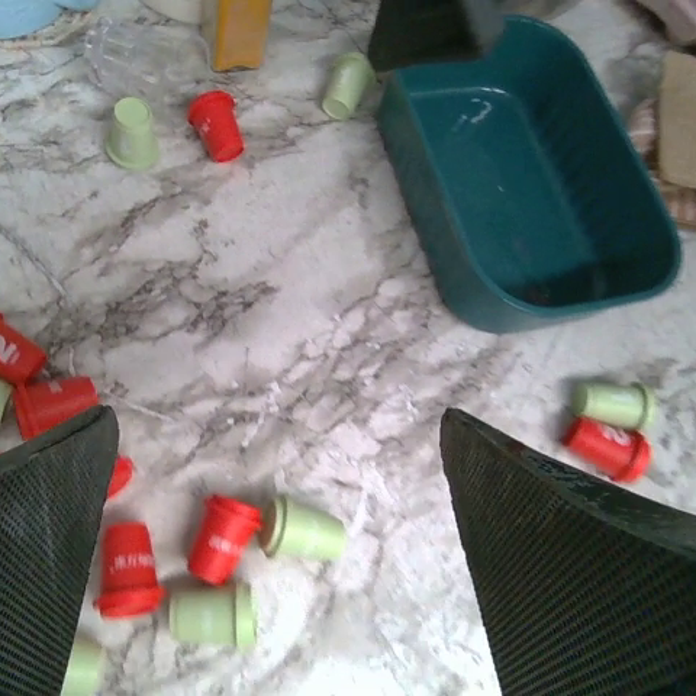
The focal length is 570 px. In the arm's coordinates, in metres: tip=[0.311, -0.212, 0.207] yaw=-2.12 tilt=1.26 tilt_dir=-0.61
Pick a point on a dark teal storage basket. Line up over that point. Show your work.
Dark teal storage basket: at (545, 228)
Spot straight below the gripper: (215, 497)
Offset right in the image: about 0.251 m
Offset up in the image: about 0.212 m
Image right, in the arm's axes = (cos(yaw), sin(yaw)) = (cos(-2.12), sin(-2.12)) = (-0.522, -0.853)
Image up, in the arm's axes = (-sin(yaw), cos(yaw)) = (0.853, -0.522)
Move = offset right * image right + offset up * image up = 0.251 * (-0.522, -0.853) + 0.212 * (0.853, -0.522) = (0.050, -0.325) m
Target = tip + move = (0.311, -0.212) + (0.050, -0.325) = (0.361, -0.537) m
Length of the move = sqrt(0.050^2 + (-0.325)^2) = 0.329 m
Lined up already (within 0.02 m)? 0.329 >= 0.02, so no
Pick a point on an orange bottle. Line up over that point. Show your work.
Orange bottle: at (235, 25)
Spot straight below the gripper: (215, 497)
Offset right in the image: about 0.000 m
Offset up in the image: about 0.329 m
Image right, in the arm's axes = (cos(yaw), sin(yaw)) = (cos(-2.12), sin(-2.12)) = (-0.522, -0.853)
Image up, in the arm's axes = (-sin(yaw), cos(yaw)) = (0.853, -0.522)
Move = offset right * image right + offset up * image up = 0.000 * (-0.522, -0.853) + 0.329 * (0.853, -0.522) = (0.281, -0.172) m
Target = tip + move = (0.311, -0.212) + (0.281, -0.172) = (0.592, -0.384) m
Length of the move = sqrt(0.281^2 + (-0.172)^2) = 0.329 m
Lined up already (within 0.02 m)? 0.329 >= 0.02, so no
